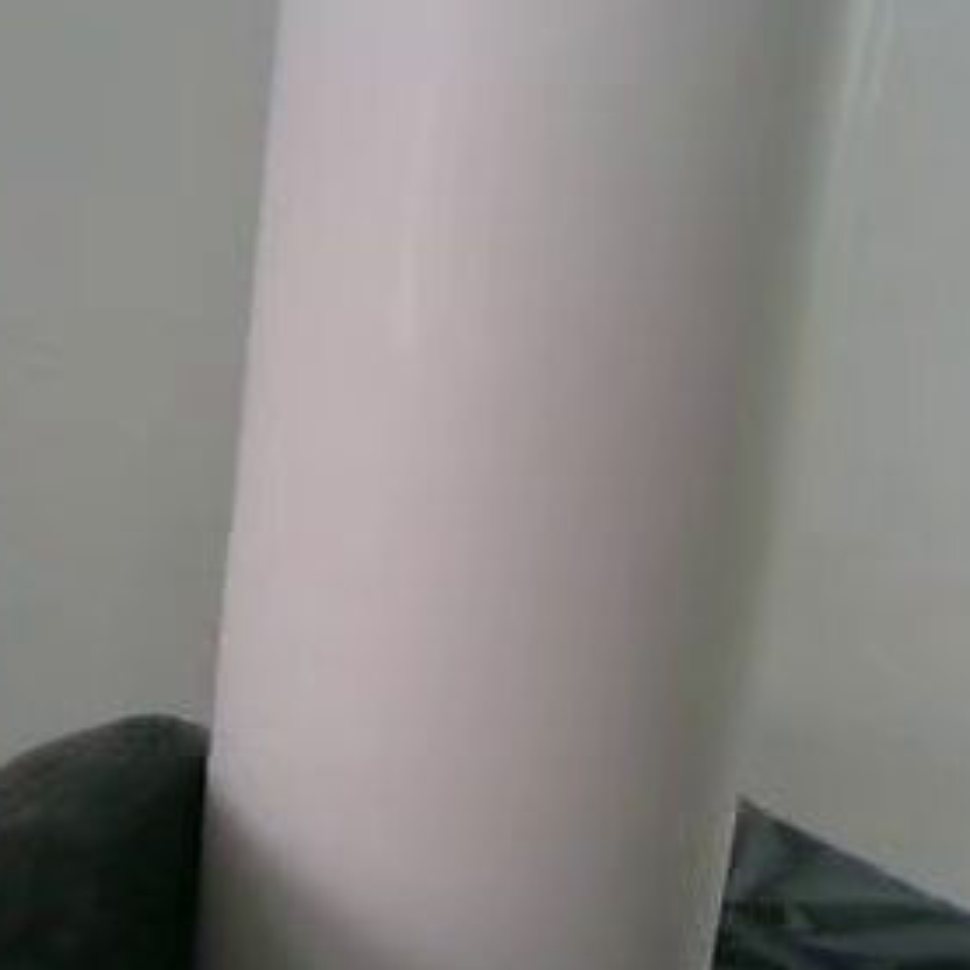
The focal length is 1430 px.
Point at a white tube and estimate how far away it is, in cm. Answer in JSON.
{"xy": [548, 106], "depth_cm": 7.1}
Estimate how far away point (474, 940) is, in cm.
7.7
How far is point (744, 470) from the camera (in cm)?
7.7
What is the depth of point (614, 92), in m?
0.071
